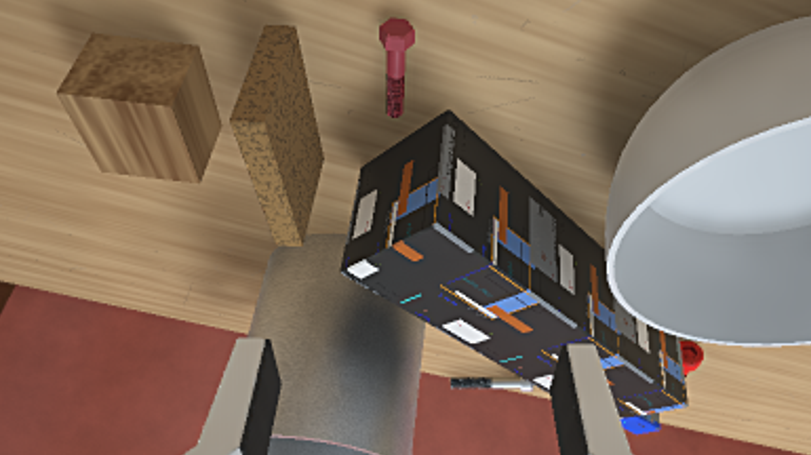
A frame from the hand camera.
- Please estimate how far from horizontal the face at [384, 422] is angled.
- 90°.
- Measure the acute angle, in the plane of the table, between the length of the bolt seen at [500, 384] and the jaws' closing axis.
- 15°.
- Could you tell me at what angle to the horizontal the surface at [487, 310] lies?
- 0°.
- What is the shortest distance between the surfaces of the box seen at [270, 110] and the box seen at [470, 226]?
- 1.5 cm.
